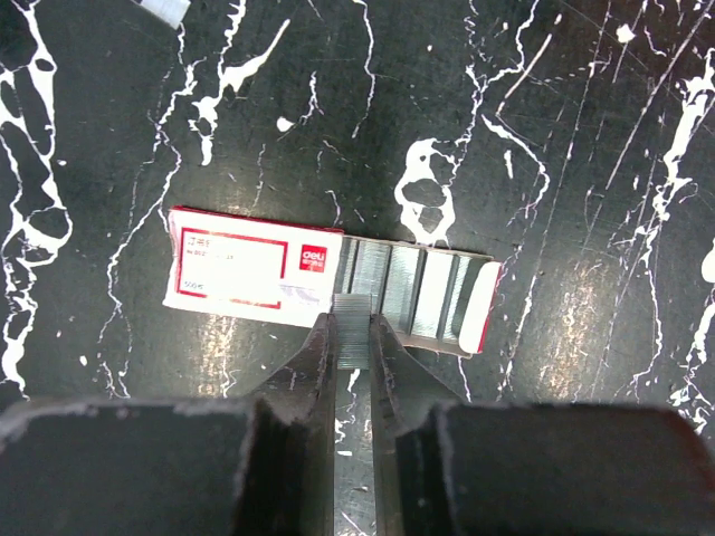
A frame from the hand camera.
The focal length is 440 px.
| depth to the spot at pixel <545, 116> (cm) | 17.2 |
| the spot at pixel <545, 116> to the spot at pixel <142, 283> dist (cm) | 17.8 |
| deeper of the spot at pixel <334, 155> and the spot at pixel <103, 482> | spot at pixel <334, 155> |
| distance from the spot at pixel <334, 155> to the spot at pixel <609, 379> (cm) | 15.0 |
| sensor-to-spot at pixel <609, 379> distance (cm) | 18.7 |
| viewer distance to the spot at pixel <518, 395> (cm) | 18.9 |
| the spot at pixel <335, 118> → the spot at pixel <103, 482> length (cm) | 16.2 |
